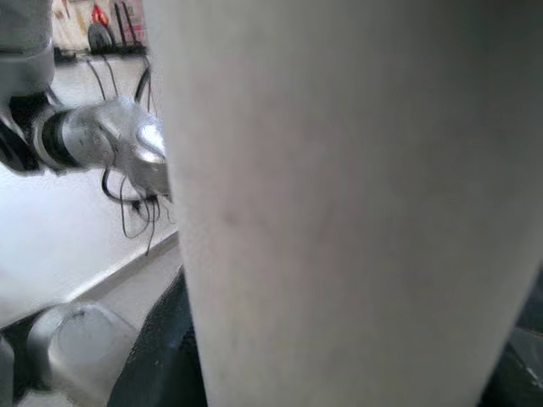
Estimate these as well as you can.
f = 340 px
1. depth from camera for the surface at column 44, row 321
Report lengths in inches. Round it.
15 inches
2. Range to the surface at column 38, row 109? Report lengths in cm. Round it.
34 centimeters
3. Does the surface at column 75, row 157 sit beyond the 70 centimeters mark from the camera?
No
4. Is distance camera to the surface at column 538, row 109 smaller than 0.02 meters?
No
